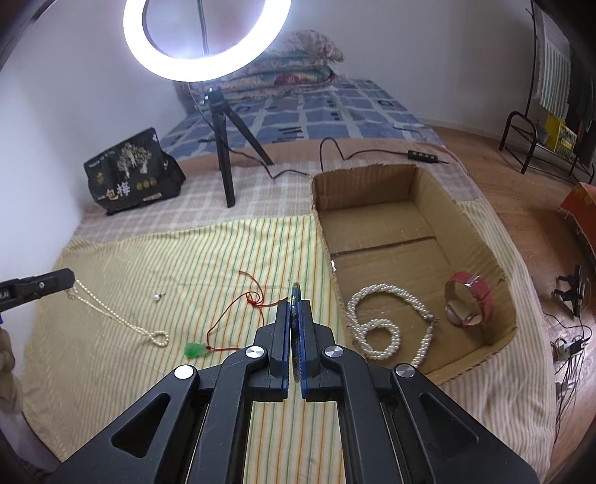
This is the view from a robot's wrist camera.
Input: Tell me the distance from the camera to the pearl earring at column 158, row 297. Answer in centimetres.
Output: 26.6 centimeters.
Input: delta depth the tripod at column 224, row 156 vs the cardboard box at column 481, row 246 in centimetres?
Output: 15.4 centimeters.
Input: the red watch at column 468, row 303 vs the striped cloth at column 149, row 242, which is further away
Output: My answer is the striped cloth.
Input: If you measured from the camera, would point column 298, row 435 or the green pendant at column 196, row 349 be closer?
Output: Point column 298, row 435.
Input: What distance is the black snack bag at column 130, row 171 from the camera at in centimetres?
Output: Somewhere near 36.8 centimeters.
Input: Is the camera closer to point column 285, row 292 than to point column 340, row 110?
Output: Yes
